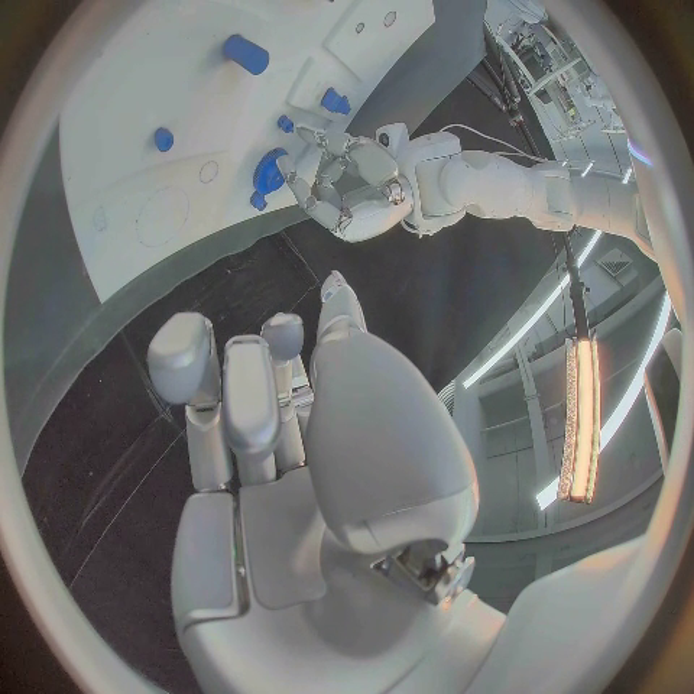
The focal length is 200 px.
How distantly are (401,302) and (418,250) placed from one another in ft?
0.843

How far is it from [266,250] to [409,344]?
3.056 ft

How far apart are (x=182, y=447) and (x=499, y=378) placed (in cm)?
336.6

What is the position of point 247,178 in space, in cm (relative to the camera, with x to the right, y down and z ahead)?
(-12.4, -18.0, 20.7)

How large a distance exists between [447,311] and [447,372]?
1.213ft

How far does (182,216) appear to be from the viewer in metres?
0.159

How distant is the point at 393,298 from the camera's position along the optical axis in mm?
1079

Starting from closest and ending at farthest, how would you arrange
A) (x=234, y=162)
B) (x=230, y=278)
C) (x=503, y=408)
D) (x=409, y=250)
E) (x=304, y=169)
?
(x=234, y=162) < (x=304, y=169) < (x=230, y=278) < (x=409, y=250) < (x=503, y=408)

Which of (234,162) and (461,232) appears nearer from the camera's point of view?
(234,162)

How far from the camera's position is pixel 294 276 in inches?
37.63

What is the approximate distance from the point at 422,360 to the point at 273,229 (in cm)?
111.7

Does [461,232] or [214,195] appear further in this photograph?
[461,232]

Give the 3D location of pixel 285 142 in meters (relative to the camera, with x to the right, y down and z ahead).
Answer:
(-0.075, -0.223, 0.205)

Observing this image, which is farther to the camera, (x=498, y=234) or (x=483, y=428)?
(x=483, y=428)

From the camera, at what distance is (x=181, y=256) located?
0.203m

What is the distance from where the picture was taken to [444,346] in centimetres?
115.1

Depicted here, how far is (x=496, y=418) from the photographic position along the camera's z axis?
7.327 ft

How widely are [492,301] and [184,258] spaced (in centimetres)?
137.4

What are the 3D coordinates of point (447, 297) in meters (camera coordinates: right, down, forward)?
(0.616, -0.229, 1.018)

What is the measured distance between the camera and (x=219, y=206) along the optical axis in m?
0.201

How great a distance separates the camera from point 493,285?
92.7 cm

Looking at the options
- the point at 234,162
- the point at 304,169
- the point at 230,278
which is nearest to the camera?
the point at 234,162

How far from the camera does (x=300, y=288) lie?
96.4 cm
